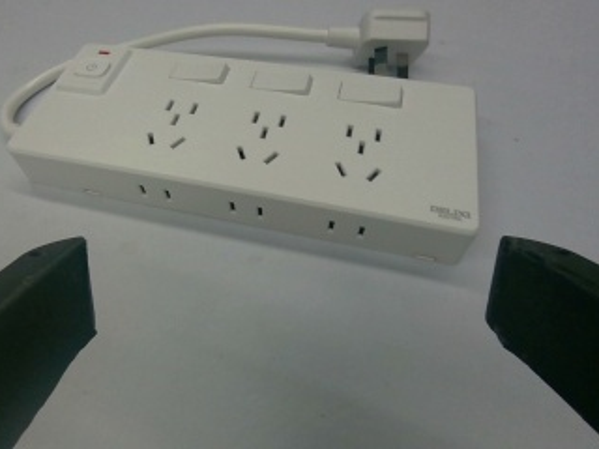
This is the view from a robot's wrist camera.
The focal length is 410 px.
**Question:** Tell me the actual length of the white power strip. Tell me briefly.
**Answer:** I make the white power strip about 21.0 cm.

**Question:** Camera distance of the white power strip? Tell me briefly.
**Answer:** The white power strip sits about 17.9 cm away.

